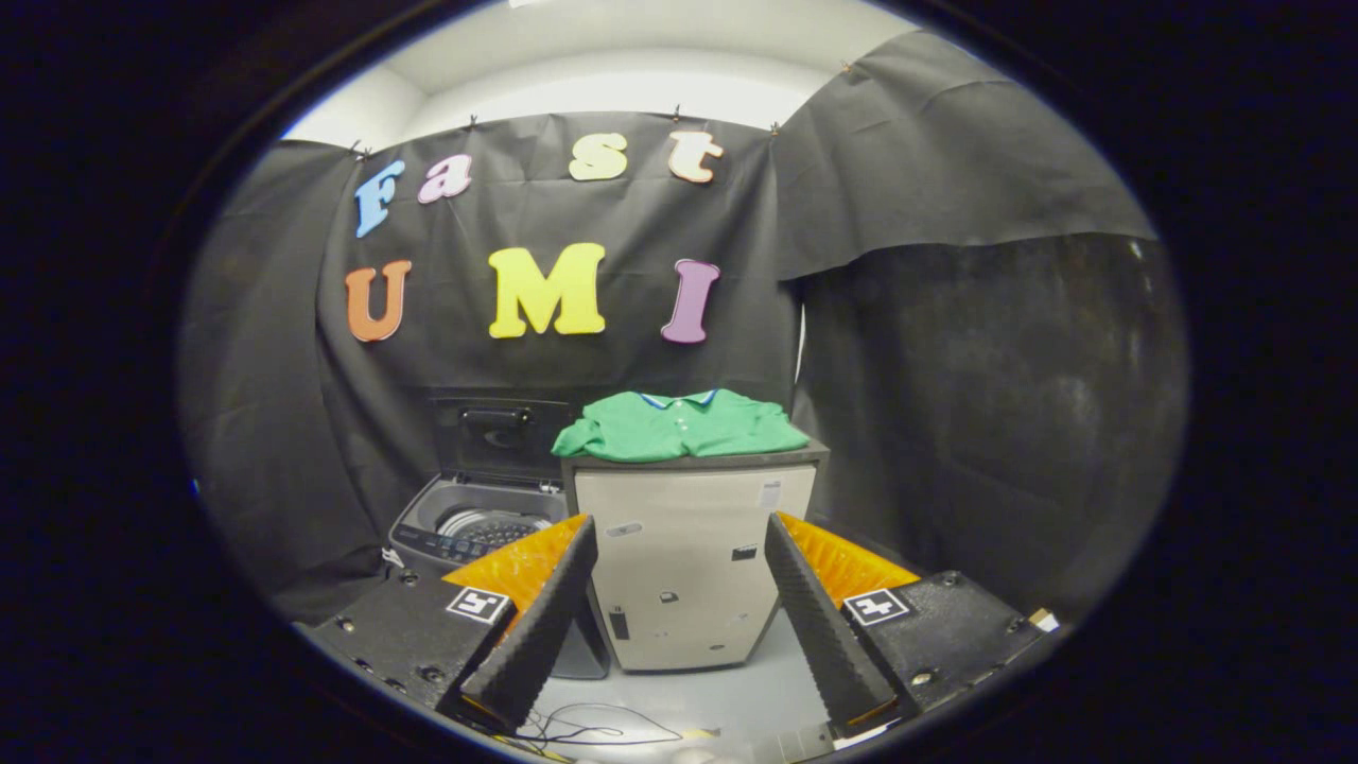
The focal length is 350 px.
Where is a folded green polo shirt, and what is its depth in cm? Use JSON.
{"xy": [680, 428], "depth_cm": 53.2}
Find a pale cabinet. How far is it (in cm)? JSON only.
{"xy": [690, 562], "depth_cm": 49.6}
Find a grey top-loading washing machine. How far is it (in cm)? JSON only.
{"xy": [466, 530], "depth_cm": 67.3}
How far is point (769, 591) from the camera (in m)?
0.557
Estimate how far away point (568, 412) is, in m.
0.732
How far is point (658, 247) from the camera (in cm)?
98.3
